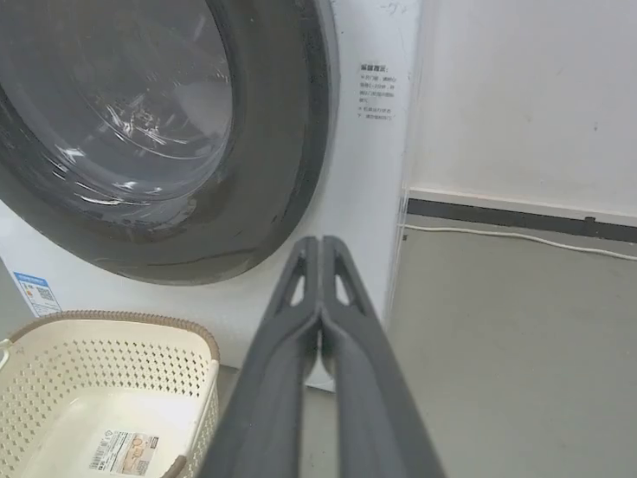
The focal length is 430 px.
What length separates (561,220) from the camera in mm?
927

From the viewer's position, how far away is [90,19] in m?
0.420

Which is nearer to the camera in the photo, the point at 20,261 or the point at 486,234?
the point at 20,261

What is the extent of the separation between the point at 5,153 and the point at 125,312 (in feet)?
0.815

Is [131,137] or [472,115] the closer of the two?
[131,137]

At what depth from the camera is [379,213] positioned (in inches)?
16.47

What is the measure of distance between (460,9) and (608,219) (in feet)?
1.767

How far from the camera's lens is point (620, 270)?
862 millimetres

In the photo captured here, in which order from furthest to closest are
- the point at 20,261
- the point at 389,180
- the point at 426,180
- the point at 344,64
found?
the point at 426,180
the point at 20,261
the point at 389,180
the point at 344,64

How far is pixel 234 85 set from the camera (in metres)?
0.342

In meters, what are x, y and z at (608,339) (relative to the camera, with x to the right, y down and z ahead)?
(0.498, 0.172, 0.728)

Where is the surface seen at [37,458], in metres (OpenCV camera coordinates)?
(-0.385, 0.302, 0.567)

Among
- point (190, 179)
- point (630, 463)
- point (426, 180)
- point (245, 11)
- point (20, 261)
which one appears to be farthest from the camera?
point (426, 180)

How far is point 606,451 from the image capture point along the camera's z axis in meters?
0.579

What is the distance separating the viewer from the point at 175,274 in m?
0.491

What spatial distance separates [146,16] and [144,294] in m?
0.371

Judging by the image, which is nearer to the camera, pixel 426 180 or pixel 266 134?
pixel 266 134

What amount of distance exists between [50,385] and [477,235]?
0.861 metres

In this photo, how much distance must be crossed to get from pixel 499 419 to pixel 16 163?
72.8 centimetres

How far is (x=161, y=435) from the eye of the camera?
595 millimetres

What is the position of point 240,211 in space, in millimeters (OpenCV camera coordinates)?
(-75, -26, 404)

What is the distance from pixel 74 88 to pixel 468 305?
71.6 cm

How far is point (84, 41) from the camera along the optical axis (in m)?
0.439
